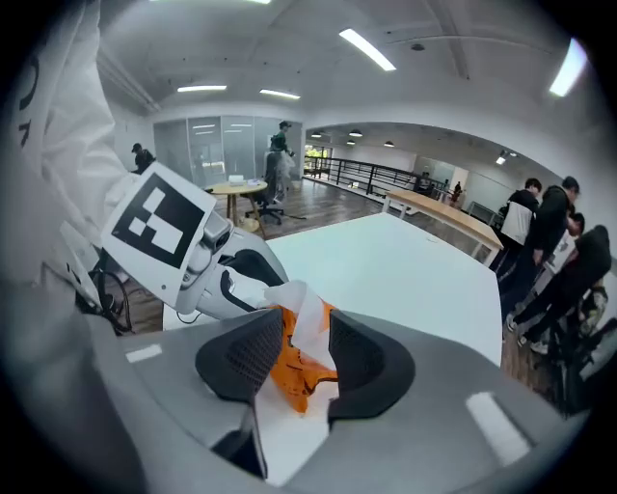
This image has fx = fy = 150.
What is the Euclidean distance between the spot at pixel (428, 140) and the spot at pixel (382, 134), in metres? 1.71 meters.
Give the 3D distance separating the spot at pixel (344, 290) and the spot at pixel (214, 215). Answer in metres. 0.26 meters.
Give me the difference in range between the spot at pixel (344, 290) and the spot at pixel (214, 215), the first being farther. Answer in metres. 0.16 meters.
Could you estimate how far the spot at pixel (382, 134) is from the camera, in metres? 4.30 meters.
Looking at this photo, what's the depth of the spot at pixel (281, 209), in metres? 2.31 meters.
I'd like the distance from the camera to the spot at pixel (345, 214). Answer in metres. 2.58 meters.
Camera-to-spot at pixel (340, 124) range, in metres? 3.45 meters.
